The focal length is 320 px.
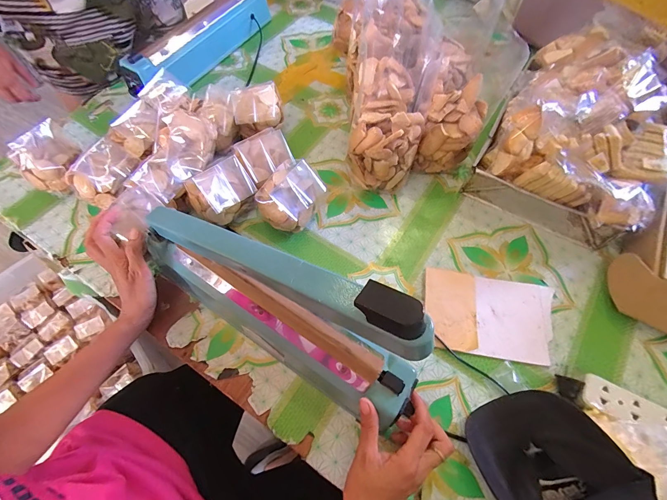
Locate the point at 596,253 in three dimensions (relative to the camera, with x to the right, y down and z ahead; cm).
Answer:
(41.4, 0.6, 52.8)

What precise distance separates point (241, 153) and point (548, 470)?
58.1 centimetres

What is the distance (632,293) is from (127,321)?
0.670 m

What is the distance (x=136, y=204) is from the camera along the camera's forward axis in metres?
0.466

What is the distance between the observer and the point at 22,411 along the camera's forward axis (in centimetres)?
32.7

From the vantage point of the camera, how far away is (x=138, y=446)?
400 mm

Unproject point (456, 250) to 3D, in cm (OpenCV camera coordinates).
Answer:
(19.7, 0.1, 52.9)

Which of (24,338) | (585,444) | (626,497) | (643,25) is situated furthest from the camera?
(24,338)

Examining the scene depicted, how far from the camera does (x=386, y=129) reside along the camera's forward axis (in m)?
0.510

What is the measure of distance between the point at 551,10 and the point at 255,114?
66.3 centimetres

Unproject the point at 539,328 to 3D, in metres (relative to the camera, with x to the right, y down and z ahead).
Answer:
(0.291, 0.111, 0.468)

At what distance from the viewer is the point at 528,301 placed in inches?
19.05

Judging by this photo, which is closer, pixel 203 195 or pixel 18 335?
pixel 203 195

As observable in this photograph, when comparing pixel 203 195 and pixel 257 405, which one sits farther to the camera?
pixel 203 195

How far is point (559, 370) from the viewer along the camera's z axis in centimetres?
44.1

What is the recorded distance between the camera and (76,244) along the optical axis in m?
0.504

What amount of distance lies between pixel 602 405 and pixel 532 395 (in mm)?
85

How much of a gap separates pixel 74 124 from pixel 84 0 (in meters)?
0.234

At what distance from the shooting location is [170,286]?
1.546 ft

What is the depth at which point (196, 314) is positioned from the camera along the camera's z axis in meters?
0.451

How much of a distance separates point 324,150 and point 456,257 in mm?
317

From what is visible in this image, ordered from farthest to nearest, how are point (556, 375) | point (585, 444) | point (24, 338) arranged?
point (24, 338)
point (556, 375)
point (585, 444)

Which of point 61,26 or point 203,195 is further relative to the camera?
point 61,26
